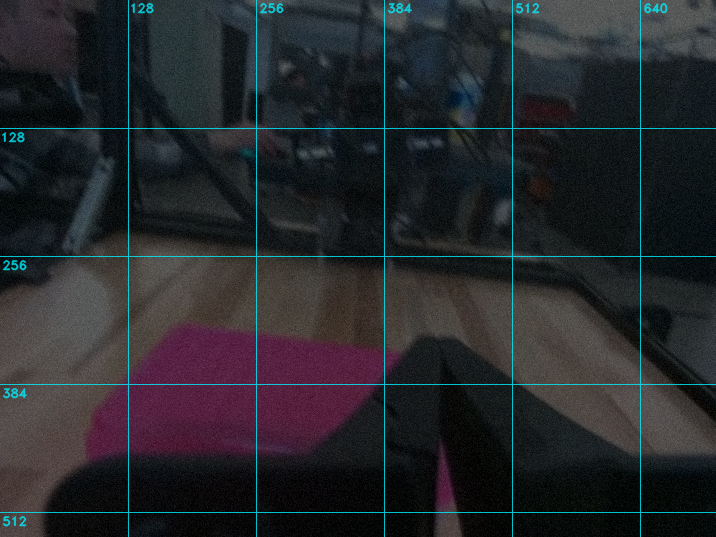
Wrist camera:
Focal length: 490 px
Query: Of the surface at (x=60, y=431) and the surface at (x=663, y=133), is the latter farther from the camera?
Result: yes
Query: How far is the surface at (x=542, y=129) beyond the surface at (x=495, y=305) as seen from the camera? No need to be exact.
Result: roughly 12 ft
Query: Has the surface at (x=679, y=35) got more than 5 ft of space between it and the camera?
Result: yes
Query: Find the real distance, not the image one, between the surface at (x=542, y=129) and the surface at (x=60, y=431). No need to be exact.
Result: roughly 15 ft
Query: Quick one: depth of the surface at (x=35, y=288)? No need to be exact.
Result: roughly 2 ft
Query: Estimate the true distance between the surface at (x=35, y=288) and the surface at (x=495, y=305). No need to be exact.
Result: roughly 2 ft
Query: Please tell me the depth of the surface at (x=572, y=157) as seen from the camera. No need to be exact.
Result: roughly 14 ft
